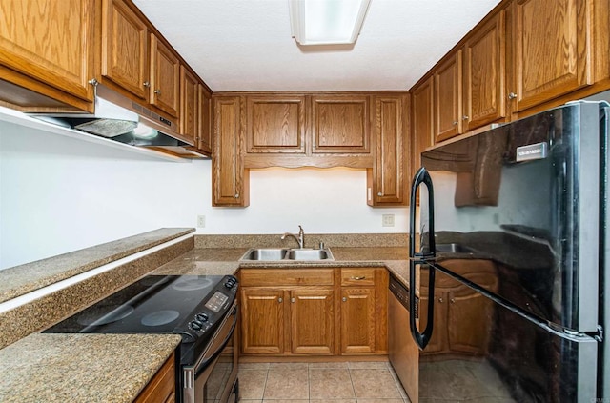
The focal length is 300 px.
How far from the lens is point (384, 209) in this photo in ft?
9.46

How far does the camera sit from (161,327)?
3.77 ft

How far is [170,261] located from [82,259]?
84 centimetres

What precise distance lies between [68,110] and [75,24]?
0.31 m

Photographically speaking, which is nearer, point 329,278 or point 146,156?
point 329,278

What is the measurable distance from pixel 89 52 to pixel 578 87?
5.85ft

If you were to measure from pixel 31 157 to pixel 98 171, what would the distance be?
1.82ft

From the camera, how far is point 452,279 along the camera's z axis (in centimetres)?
110

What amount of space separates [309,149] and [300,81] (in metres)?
0.55

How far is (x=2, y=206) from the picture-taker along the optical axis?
2654 mm

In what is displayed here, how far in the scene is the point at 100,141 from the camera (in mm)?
1706

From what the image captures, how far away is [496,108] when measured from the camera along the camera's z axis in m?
1.46

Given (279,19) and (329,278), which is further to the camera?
(329,278)

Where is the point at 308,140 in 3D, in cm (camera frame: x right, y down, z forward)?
(3, -53, 261)

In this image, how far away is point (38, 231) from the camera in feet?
8.87

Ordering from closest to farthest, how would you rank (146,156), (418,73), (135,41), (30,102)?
(30,102) → (135,41) → (418,73) → (146,156)

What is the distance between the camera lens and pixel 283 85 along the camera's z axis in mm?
2461

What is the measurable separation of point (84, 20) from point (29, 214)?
2412mm

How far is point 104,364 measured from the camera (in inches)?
33.7

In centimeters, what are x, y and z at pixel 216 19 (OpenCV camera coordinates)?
(-46, -94, 154)

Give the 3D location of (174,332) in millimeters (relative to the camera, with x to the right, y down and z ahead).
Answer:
(-480, 482, 1101)

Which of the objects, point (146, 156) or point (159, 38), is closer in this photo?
point (159, 38)

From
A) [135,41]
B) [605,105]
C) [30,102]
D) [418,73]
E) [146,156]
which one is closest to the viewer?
[605,105]
